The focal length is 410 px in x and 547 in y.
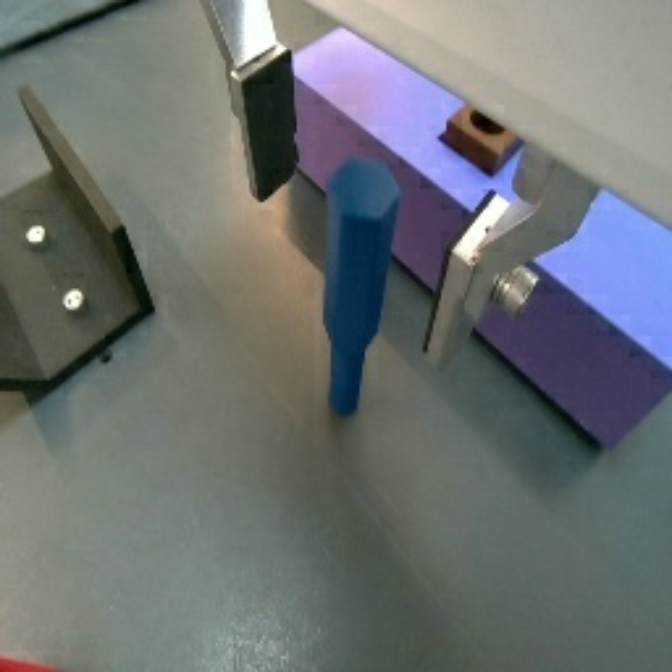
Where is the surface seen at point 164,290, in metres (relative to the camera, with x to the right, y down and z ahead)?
(-0.094, -0.020, 0.234)

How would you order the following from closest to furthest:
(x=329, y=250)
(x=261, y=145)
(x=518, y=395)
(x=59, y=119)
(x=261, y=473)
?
1. (x=329, y=250)
2. (x=261, y=145)
3. (x=261, y=473)
4. (x=518, y=395)
5. (x=59, y=119)

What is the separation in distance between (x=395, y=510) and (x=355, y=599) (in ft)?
0.108

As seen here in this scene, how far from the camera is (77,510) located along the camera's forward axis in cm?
17.8

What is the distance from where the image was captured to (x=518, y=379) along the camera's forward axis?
0.212 metres

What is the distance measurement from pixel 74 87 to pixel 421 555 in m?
0.359

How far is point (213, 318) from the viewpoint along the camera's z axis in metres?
0.226

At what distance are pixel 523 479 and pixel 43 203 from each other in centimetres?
29.9

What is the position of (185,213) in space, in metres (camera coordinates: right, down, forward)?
(-0.092, -0.059, 0.262)

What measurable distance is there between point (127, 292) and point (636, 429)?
0.884ft

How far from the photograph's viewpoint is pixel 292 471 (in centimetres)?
18.8

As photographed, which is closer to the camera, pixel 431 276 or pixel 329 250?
pixel 329 250

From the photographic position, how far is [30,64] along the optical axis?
1.105ft

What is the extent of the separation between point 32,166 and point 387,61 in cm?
24.4

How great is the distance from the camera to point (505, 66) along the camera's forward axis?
0.215 ft

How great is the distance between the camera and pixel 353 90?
0.757ft

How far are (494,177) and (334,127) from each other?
90mm

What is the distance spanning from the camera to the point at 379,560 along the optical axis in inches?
6.75

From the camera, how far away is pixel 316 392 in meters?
0.206

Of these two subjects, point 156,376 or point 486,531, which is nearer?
point 486,531

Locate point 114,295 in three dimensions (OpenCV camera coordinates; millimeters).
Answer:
(-118, -17, 224)

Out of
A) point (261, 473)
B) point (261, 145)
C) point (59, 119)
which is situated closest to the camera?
point (261, 145)

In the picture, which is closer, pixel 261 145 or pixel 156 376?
pixel 261 145
